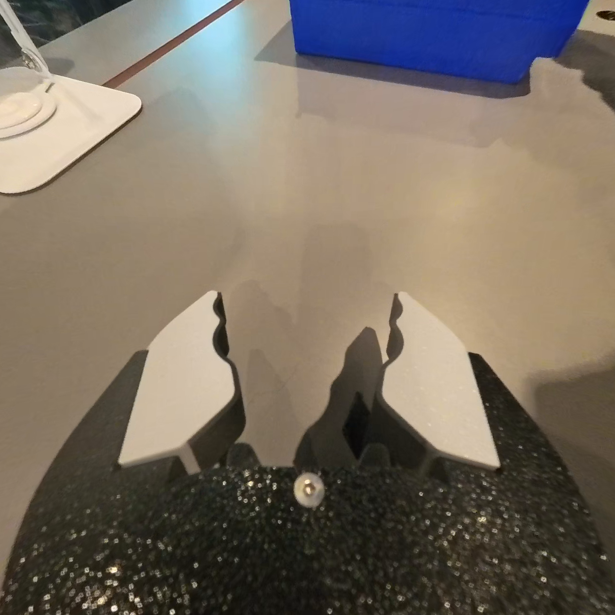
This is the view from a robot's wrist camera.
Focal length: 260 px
Q: Pixel (21, 247): less than 10 centimeters from camera?
A) No
B) Yes
A: A) No
Q: Which one is farther, camera-wise: pixel (462, 188) or pixel (102, 443)?
A) pixel (102, 443)
B) pixel (462, 188)
A: B) pixel (462, 188)
Q: Pick the farther one: pixel (221, 29) or pixel (50, 318).
A) pixel (221, 29)
B) pixel (50, 318)
A: A) pixel (221, 29)
Q: i need the depth for pixel (235, 154)
A) 39.4 centimeters
B) 24.7 centimeters
A: B) 24.7 centimeters
Q: Give me the range from the camera to pixel (365, 381).
A) 7.9 centimeters
B) 15.1 centimeters
A: B) 15.1 centimeters
Q: Pixel (365, 381) to pixel (21, 247), how far?
A) 18.5 centimeters
B) 27.3 centimeters
C) 12.6 centimeters
A: B) 27.3 centimeters
Q: Tell me the distance between pixel (102, 443) and pixel (462, 188).
A) 66.4 centimeters
B) 17.6 centimeters
C) 27.4 centimeters
D) 42.6 centimeters
A: C) 27.4 centimeters
